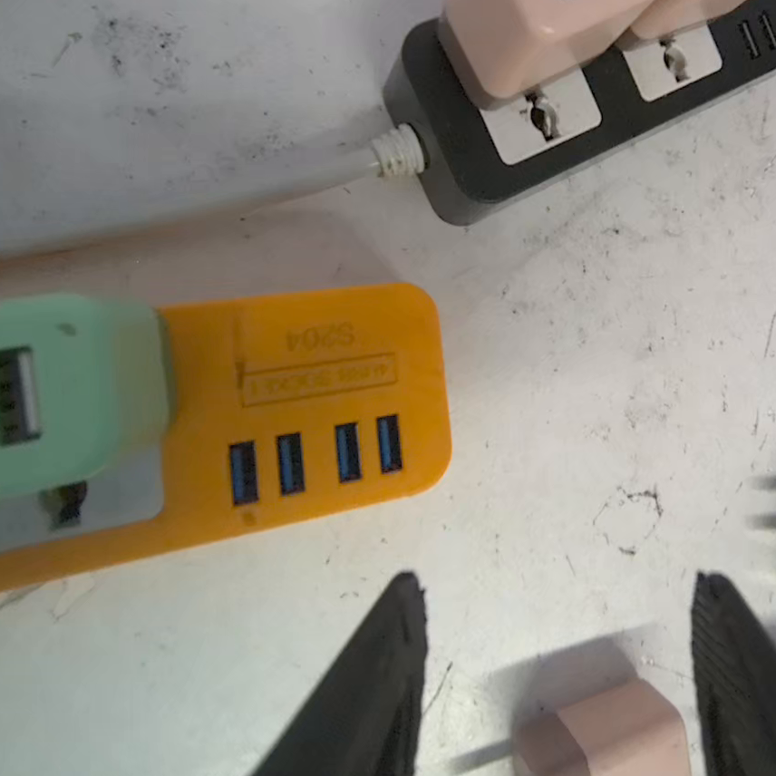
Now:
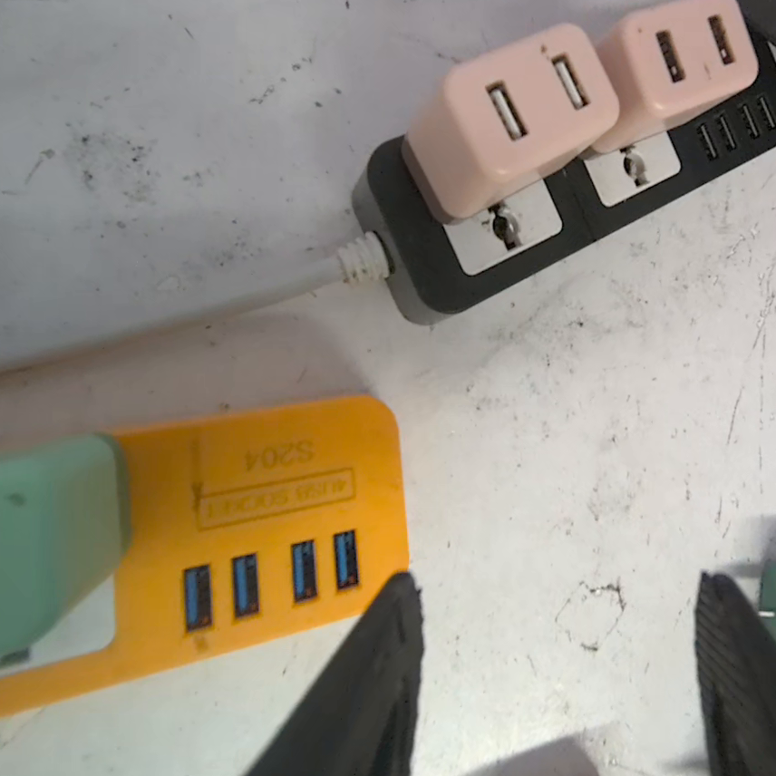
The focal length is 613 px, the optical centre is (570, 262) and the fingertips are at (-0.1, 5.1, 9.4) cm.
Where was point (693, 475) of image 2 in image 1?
[730, 387]
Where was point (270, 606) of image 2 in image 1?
[316, 484]
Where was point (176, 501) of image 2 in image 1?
[219, 377]
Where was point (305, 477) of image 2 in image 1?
[346, 359]
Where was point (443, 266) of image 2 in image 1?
[481, 154]
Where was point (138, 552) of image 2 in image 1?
[183, 425]
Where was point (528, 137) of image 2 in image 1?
out of view
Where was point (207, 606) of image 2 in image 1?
[253, 481]
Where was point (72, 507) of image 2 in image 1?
[121, 354]
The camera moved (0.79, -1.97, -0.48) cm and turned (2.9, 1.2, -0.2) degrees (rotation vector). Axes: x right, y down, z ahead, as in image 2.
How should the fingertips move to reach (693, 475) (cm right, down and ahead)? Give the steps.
In image 1: (730, 387)
Lens distortion: small, but non-square pixels can throw off triangulation
Estimated depth ≈ 22.9 cm
Right of the camera ≈ 4.6 cm
Down from the camera ≈ 7.5 cm
Offset = (right, down, depth) − fingertips = (4.6, 7.5, 22.9) − (-0.1, 5.1, 9.4) = (4.7, 2.4, 13.5) cm
Would closing now pinch that exact spot? no
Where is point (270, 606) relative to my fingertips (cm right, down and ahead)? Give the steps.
In image 1: (316, 484)
Lens distortion: small, but non-square pixels can throw off triangulation
Estimated depth ≈ 14.2 cm
Right of the camera ≈ -7.0 cm
Down from the camera ≈ 7.5 cm
Offset = (right, down, depth) − fingertips = (-7.0, 7.5, 14.2) − (-0.1, 5.1, 9.4) = (-6.9, 2.4, 4.8) cm
Would closing now pinch that exact spot? no
